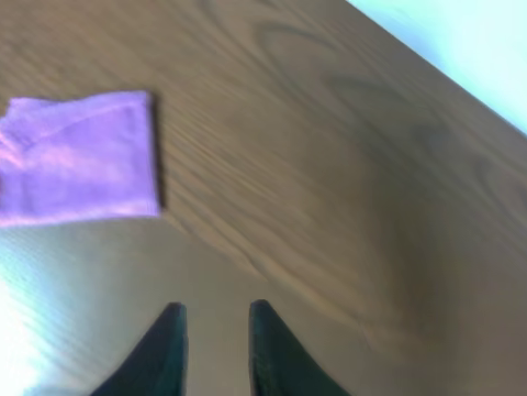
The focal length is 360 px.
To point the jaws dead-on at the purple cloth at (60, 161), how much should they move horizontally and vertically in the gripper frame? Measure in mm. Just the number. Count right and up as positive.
(-155, -45)
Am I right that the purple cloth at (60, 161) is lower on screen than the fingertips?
no
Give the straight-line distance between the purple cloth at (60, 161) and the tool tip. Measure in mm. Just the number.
313
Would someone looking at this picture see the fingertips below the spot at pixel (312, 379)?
no
